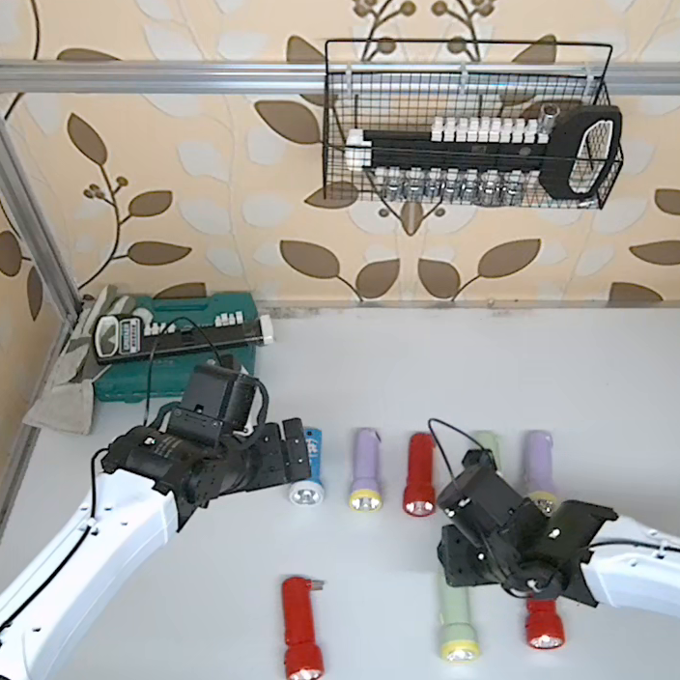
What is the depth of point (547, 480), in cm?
98.7
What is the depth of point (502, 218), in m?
1.13
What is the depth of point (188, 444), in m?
0.59
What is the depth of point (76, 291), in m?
1.25
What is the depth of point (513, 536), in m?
0.66
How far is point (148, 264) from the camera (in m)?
1.20
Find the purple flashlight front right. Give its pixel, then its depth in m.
(538, 447), 1.021 m
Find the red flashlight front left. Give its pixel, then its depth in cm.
(304, 660), 83.6 cm
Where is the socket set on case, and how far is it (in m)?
(112, 338), 1.096 m
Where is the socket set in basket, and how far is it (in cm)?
(574, 152), 84.9 cm
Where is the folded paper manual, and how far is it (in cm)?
(68, 406), 109.3 cm
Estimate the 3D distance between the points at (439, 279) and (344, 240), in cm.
18.3
